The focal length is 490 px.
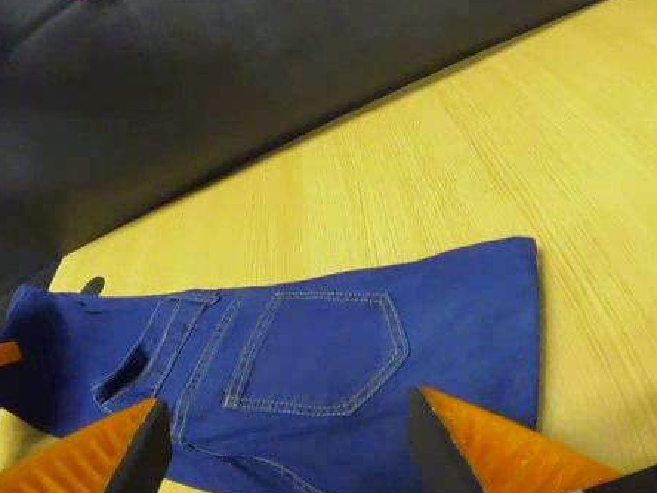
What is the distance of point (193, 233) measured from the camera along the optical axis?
0.586 meters

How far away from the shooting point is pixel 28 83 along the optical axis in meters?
0.478

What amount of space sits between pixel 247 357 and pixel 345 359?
9.1 centimetres

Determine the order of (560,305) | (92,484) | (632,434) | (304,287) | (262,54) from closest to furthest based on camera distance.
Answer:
(92,484) < (632,434) < (560,305) < (304,287) < (262,54)

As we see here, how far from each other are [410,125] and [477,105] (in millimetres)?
81

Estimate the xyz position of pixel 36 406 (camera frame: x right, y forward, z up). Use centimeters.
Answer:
(-34.0, 46.0, -22.8)

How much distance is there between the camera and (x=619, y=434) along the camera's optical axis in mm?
226

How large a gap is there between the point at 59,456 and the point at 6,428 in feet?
1.869

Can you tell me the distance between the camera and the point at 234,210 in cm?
57.4

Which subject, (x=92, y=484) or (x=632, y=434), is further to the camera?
(x=632, y=434)

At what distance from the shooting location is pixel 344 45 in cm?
51.5

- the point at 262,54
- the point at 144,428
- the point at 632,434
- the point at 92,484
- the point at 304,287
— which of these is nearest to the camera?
the point at 92,484

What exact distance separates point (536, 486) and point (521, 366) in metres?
0.191

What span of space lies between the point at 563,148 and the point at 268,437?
1.207ft

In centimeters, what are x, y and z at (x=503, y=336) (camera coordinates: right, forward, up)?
(11.4, 28.9, -6.8)

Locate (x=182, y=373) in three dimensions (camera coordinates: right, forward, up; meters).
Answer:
(-0.129, 0.402, -0.134)

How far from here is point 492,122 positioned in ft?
1.489

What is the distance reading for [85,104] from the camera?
1.697ft

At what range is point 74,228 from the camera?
0.674 meters

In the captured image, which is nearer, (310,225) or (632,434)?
(632,434)

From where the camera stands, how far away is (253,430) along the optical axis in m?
0.334

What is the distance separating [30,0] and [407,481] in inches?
25.29

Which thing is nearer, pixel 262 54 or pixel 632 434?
pixel 632 434
